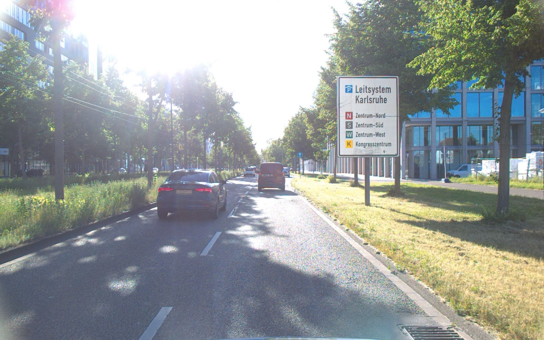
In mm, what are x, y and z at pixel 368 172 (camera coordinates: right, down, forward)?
(15833, 895, 78436)

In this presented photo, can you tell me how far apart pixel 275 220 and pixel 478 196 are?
12352mm

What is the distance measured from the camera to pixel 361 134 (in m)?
17.7

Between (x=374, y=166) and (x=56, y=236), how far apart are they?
68593 mm

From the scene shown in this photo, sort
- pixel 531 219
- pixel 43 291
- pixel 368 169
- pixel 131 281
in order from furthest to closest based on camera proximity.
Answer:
pixel 368 169 > pixel 531 219 > pixel 131 281 > pixel 43 291

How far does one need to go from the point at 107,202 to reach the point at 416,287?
355 inches

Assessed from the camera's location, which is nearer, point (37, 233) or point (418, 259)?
point (418, 259)

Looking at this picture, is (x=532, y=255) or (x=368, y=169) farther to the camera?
(x=368, y=169)

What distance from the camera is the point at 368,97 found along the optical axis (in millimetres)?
17701

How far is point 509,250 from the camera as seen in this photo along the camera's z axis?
885 cm

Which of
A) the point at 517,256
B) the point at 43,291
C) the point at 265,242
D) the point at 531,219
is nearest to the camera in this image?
the point at 43,291

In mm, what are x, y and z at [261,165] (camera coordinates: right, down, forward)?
(-922, -80, 28495)

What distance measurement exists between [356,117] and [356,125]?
30cm

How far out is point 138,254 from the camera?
8.16 m

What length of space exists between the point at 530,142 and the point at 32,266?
62619mm

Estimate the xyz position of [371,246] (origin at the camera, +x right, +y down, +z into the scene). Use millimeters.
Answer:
(1890, 1498, 9074)

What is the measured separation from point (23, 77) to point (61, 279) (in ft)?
103

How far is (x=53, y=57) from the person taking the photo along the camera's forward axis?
472 inches

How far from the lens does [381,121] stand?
58.2 ft

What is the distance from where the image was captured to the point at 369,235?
10091 mm

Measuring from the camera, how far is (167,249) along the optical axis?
348 inches

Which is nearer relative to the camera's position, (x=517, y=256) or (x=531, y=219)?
(x=517, y=256)

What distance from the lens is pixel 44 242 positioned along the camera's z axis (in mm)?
8456
